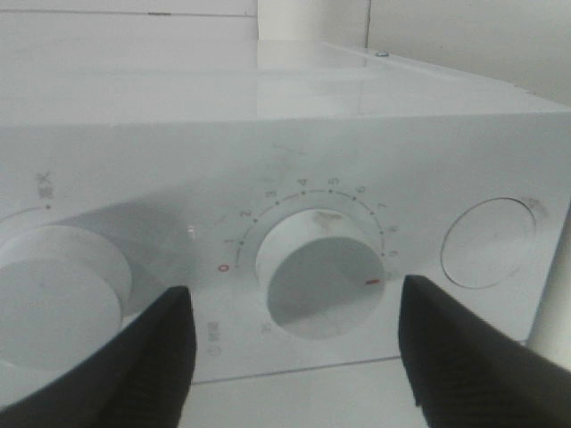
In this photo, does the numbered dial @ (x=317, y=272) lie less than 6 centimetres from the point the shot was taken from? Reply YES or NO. NO
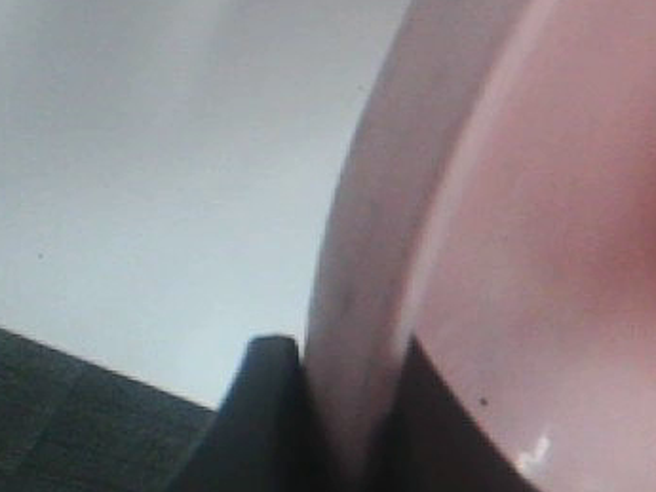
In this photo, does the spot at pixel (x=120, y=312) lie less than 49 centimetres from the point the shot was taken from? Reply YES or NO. YES
